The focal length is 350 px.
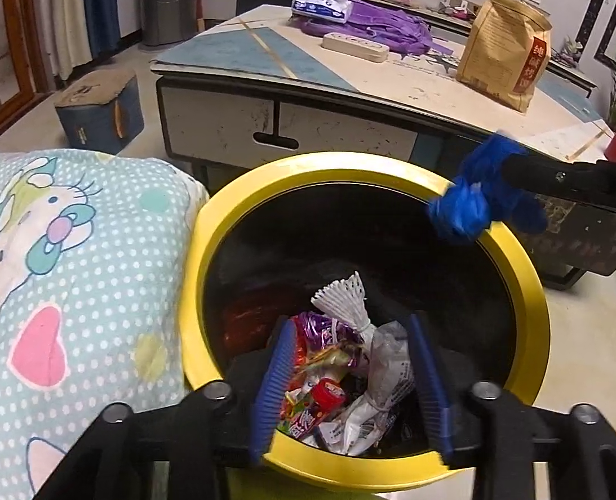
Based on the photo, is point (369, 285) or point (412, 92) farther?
point (412, 92)

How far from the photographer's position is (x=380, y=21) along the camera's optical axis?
31.92 inches

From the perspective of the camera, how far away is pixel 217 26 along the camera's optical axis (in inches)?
33.07

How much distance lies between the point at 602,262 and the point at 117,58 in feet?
8.53

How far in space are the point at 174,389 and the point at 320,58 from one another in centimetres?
74.1

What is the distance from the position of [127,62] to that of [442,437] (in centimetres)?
229.4

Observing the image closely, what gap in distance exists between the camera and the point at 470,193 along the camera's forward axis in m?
0.19

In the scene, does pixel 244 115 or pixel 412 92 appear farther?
pixel 244 115

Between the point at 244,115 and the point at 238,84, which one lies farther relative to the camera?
the point at 244,115

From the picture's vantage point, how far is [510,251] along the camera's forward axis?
251 millimetres

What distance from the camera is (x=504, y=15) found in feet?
1.74

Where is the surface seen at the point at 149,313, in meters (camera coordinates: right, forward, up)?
(-0.073, 0.146, -0.029)

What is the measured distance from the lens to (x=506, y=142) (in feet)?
0.57

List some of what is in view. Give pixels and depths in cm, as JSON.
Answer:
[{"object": "yellow-rimmed bin", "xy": [527, 273], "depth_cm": 23.5}]

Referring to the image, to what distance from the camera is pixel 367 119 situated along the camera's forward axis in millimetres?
630

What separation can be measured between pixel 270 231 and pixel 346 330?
15.5cm

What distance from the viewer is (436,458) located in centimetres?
15.0

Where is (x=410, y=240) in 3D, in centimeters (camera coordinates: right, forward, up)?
(10.1, 33.6, 0.9)
